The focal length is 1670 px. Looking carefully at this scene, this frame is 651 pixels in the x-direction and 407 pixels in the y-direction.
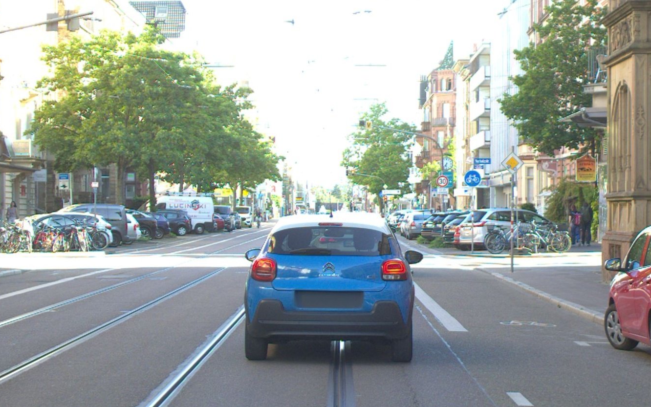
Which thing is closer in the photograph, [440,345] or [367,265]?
[367,265]

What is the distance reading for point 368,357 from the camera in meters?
17.3

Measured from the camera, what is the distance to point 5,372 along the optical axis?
15.6 m

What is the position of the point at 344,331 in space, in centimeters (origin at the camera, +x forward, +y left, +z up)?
(1598, -18, -122)

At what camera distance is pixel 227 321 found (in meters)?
22.4

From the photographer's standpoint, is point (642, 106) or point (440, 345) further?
point (642, 106)

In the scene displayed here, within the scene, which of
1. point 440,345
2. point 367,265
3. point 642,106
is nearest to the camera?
point 367,265

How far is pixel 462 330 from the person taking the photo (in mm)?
21442

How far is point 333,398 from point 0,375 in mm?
3553

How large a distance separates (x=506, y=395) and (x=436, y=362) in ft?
9.12

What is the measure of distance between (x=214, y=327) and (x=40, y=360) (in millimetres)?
4901

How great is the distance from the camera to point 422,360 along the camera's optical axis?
16476 mm

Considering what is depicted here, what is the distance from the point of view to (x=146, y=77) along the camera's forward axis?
76.2m

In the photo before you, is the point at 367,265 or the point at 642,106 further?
the point at 642,106

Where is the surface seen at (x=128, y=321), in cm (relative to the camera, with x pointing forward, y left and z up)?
(2275, 267, -159)

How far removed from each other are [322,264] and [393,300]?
2.50 ft

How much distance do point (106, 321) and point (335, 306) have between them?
7.44 m

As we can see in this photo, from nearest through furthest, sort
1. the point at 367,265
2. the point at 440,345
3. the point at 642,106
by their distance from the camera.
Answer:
the point at 367,265 < the point at 440,345 < the point at 642,106

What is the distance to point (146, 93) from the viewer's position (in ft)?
249

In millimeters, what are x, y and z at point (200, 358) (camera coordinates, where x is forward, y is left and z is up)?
(17101, 1273, -1574)

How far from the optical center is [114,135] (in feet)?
249

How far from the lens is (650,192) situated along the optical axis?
3187cm

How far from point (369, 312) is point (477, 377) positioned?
1262 millimetres
